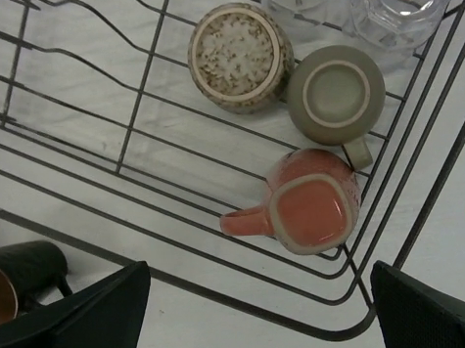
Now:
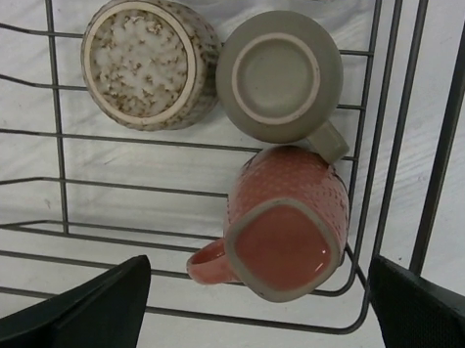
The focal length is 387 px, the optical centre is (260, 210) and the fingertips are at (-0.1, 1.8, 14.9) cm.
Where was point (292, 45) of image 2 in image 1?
[355, 73]
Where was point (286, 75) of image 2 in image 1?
[344, 93]
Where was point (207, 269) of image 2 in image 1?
[236, 222]
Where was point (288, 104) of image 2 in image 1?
[340, 114]
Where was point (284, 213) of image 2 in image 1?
[322, 187]
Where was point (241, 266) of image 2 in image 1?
[277, 219]
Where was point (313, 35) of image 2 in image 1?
[371, 71]
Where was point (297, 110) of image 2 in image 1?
[345, 121]
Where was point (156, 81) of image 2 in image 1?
[243, 70]
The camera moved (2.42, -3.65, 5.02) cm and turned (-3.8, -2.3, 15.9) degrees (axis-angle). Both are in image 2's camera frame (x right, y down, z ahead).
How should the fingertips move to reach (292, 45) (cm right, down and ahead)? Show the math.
Same point in image 1: (355, 73)
Lens distortion: small
Corrected for the turn = (355, 73) rotated by (3.8, 2.3, -15.9) degrees = (328, 18)
Parallax in x = 328 - 292 = 36 px
Pixels from centre = 328 - 260 = 68 px
Depth = (focal length * move right - pixels from centre * move ahead) / parallax = (387 * 2.42 - 68 * 5.02) / 36 = (936.54 - 341.36) / 36 = 595.18 / 36 = 16.5 cm
Right of the camera = (x - centre x) * depth / focal length = (292 - 260) * 16.5 / 387 = 1.4 cm
Down from the camera = (y - centre y) * depth / focal length = (45 - 210) * 16.5 / 387 = -7.0 cm
Offset = (right, down, depth) - fingertips = (1.4, -7.0, 16.5) - (-0.1, 1.8, 14.9) = (1.5, -8.8, 1.6) cm
Between the fingers? no
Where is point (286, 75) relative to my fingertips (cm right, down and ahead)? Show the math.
Same point in image 1: (344, 93)
Lens distortion: small
Corrected for the turn = (344, 93) rotated by (3.8, 2.3, -15.9) degrees = (322, 42)
Parallax in x = 322 - 286 = 36 px
Pixels from centre = 322 - 260 = 62 px
Depth = (focal length * move right - pixels from centre * move ahead) / parallax = (387 * 2.42 - 62 * 5.02) / 36 = (936.54 - 311.24) / 36 = 625.3 / 36 = 17.4 cm
Right of the camera = (x - centre x) * depth / focal length = (286 - 260) * 17.4 / 387 = 1.2 cm
Down from the camera = (y - centre y) * depth / focal length = (75 - 210) * 17.4 / 387 = -6.1 cm
Offset = (right, down, depth) - fingertips = (1.2, -6.1, 17.4) - (-0.1, 1.8, 14.9) = (1.3, -7.9, 2.5) cm
Between the fingers? no
